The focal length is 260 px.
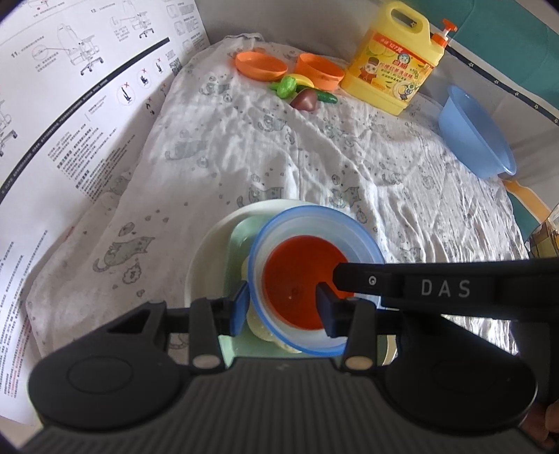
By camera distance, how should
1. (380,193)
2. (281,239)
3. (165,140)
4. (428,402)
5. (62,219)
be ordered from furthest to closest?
(380,193) > (165,140) > (62,219) > (281,239) > (428,402)

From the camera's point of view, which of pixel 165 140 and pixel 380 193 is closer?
pixel 165 140

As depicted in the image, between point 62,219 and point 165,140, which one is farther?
point 165,140

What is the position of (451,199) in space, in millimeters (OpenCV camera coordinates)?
(307, -44, 397)

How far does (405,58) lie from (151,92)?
1.438 ft

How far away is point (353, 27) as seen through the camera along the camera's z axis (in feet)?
1.485

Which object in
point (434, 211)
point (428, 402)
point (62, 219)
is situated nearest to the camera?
point (428, 402)

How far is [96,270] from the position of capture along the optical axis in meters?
0.178

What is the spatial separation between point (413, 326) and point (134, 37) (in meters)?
0.449

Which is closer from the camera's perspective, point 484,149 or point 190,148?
point 190,148

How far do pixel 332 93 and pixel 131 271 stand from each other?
0.426 metres

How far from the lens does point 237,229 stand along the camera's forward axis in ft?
0.705

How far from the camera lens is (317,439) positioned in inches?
1.44

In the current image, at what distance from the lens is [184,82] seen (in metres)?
0.334

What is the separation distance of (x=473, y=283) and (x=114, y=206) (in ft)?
0.948

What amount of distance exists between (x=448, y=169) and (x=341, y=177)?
1.018 ft

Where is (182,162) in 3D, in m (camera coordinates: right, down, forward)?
(-0.105, -0.065, 0.254)

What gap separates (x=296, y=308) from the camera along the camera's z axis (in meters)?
0.152

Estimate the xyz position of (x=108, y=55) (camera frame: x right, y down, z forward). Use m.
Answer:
(-0.226, -0.220, 0.227)

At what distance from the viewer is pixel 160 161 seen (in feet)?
0.807

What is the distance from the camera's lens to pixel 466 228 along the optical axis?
37.0 cm

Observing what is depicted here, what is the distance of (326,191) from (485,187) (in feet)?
1.621

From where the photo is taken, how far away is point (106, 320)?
0.158 metres
